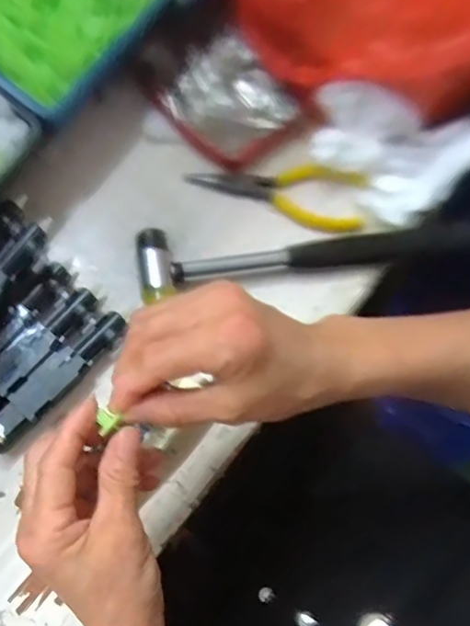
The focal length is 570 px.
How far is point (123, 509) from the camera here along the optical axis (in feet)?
0.805

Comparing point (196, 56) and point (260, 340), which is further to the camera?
point (196, 56)

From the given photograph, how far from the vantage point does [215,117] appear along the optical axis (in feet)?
1.580

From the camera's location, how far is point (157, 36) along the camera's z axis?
503mm

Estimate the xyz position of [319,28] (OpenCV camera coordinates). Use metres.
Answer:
(0.049, -0.175, 0.434)

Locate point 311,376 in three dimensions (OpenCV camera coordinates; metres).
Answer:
(0.034, 0.032, 0.272)

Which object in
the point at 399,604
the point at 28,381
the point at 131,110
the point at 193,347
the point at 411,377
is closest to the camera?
the point at 193,347

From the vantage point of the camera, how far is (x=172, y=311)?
0.268m

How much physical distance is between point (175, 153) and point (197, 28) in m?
0.109

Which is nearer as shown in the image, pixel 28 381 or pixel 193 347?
pixel 193 347

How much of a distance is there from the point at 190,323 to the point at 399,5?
0.272 metres

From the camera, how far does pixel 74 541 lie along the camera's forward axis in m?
0.231

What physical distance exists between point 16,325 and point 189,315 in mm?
165

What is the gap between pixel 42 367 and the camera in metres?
0.363

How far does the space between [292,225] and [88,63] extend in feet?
0.590

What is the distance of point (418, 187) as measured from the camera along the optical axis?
17.59 inches

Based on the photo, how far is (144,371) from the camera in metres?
0.253

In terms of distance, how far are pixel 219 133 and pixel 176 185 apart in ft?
0.181

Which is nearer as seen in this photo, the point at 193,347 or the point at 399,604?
the point at 193,347

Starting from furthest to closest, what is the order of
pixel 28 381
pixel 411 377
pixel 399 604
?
pixel 399 604 → pixel 28 381 → pixel 411 377

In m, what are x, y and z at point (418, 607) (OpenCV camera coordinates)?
(0.138, 0.222, 0.412)

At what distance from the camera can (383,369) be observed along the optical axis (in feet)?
0.969

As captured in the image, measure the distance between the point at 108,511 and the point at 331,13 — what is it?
1.139 feet
